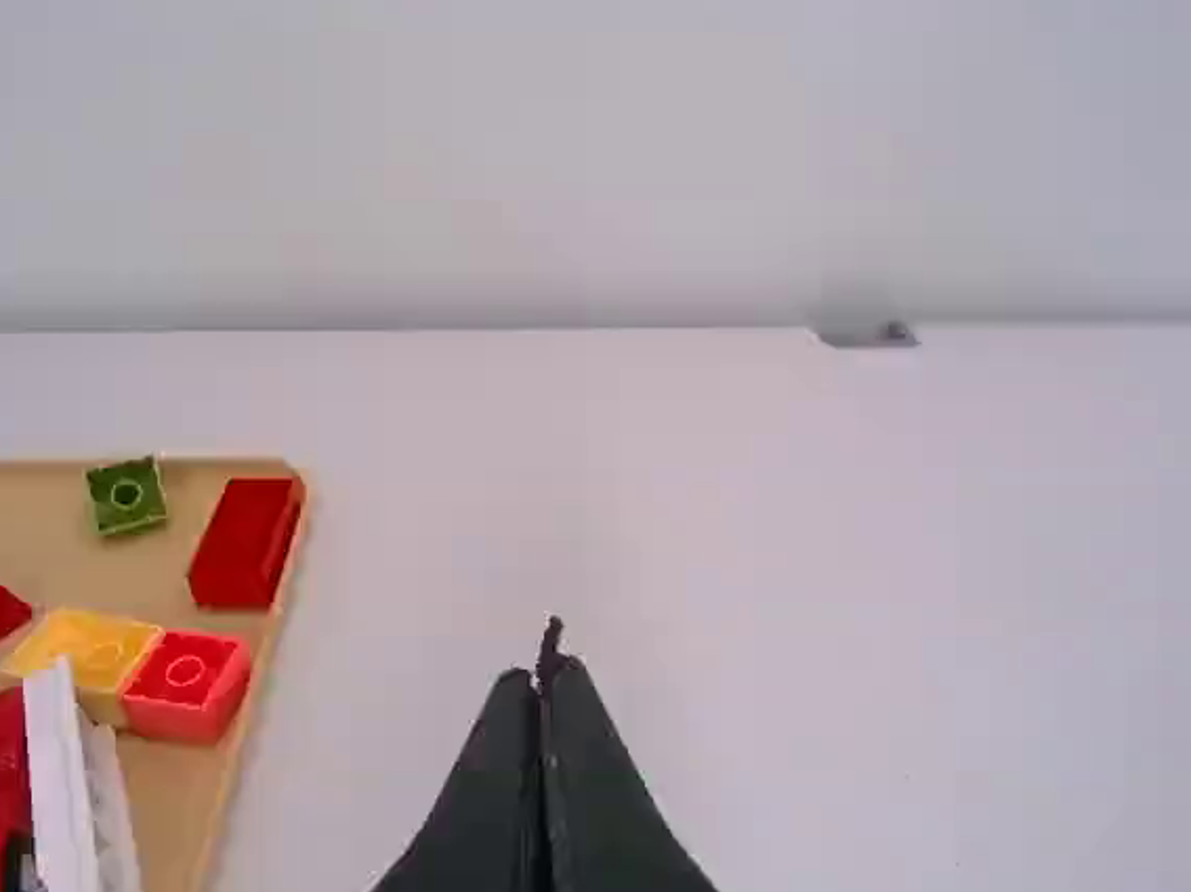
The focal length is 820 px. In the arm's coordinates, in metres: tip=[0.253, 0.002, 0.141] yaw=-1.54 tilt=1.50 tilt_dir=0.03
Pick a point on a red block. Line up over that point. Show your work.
Red block: at (187, 683)
Going straight down, the gripper lands: below the picture
Offset right in the picture ≈ -0.124 m
Offset up in the picture ≈ 0.136 m
Picture right, in the arm's axes = (cos(yaw), sin(yaw)) = (cos(-1.54), sin(-1.54)) = (0.031, -1.000)
Picture up, in the arm's axes = (-sin(yaw), cos(yaw)) = (1.000, 0.031)
Move = offset right × picture right + offset up × picture up = -0.124 × (0.031, -1.000) + 0.136 × (1.000, 0.031) = (0.132, 0.128) m
New position = tip + move = (0.253, 0.002) + (0.132, 0.128) = (0.385, 0.130) m
Length of the move = √(0.132² + 0.128²) = 0.184 m
Lined up already (within 0.02 m)? 0.184 ≥ 0.02, so no
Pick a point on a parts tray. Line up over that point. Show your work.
Parts tray: at (36, 534)
Going straight down, the gripper lands: below the picture
Offset right in the picture ≈ -0.237 m
Offset up in the picture ≈ 0.237 m
Picture right, in the arm's axes = (cos(yaw), sin(yaw)) = (cos(-1.54), sin(-1.54)) = (0.031, -1.000)
Picture up, in the arm's axes = (-sin(yaw), cos(yaw)) = (1.000, 0.031)
Move = offset right × picture right + offset up × picture up = -0.237 × (0.031, -1.000) + 0.237 × (1.000, 0.031) = (0.230, 0.244) m
New position = tip + move = (0.253, 0.002) + (0.230, 0.244) = (0.483, 0.246) m
Length of the move = √(0.230² + 0.244²) = 0.335 m
Lined up already (within 0.02 m)? 0.335 ≥ 0.02, so no
